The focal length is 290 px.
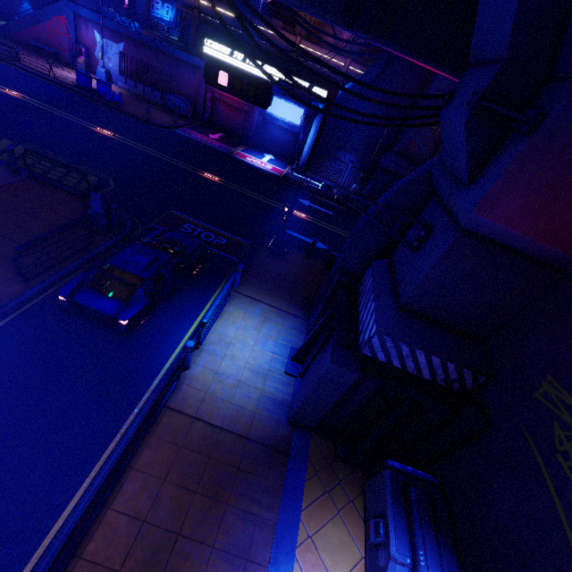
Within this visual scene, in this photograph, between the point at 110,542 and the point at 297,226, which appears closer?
the point at 110,542

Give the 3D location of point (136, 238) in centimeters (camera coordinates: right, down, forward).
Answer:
(-617, -197, 1179)

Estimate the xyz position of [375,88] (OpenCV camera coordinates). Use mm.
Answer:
(2447, -5394, 7793)

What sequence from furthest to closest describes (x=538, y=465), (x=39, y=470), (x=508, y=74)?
(x=39, y=470) → (x=538, y=465) → (x=508, y=74)

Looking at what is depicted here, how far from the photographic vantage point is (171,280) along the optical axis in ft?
29.5

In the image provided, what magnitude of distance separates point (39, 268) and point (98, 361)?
3.94 meters

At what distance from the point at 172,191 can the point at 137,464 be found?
13583 mm

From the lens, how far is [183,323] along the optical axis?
9.35m

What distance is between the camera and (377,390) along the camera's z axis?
6.57 metres

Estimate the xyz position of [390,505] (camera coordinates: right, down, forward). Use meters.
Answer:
(2.14, 4.51, 5.88)

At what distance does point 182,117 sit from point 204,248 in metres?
21.8

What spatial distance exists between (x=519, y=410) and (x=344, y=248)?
6120mm

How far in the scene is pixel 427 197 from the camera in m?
7.48

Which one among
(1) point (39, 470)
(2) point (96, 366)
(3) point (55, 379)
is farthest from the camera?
(2) point (96, 366)

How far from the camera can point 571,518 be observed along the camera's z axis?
174 inches

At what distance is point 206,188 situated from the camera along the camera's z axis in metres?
17.5

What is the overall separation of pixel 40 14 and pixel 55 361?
117 ft

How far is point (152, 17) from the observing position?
35188mm

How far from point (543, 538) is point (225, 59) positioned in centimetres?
1485

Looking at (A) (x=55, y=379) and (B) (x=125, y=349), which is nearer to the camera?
(A) (x=55, y=379)

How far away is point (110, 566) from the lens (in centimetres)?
486

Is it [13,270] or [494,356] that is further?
[13,270]

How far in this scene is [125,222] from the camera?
12.0 m
